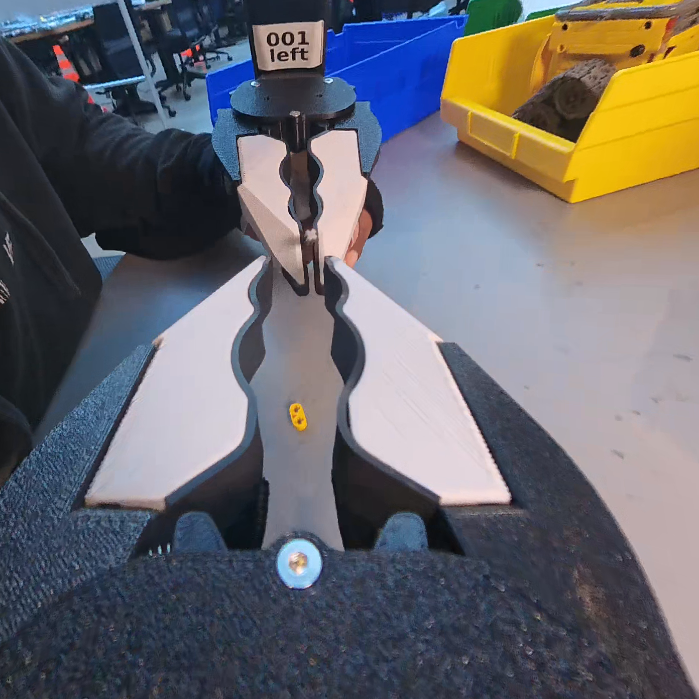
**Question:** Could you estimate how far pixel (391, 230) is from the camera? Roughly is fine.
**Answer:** About 35 centimetres.

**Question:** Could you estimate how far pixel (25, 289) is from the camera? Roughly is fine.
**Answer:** About 24 centimetres.

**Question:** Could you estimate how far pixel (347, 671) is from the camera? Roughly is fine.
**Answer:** About 5 centimetres.

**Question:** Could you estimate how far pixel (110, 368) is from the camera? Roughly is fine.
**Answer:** About 27 centimetres.

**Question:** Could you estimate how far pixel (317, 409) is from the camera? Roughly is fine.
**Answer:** About 23 centimetres.

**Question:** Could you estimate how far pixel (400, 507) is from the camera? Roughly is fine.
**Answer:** About 7 centimetres.

